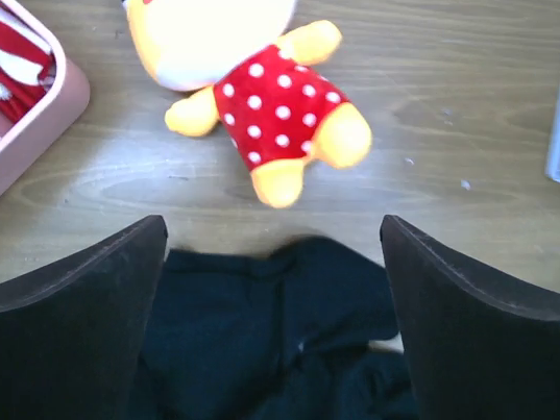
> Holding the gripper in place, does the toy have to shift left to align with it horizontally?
nope
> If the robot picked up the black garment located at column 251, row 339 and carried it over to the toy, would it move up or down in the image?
up
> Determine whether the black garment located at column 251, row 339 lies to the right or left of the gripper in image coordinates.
left
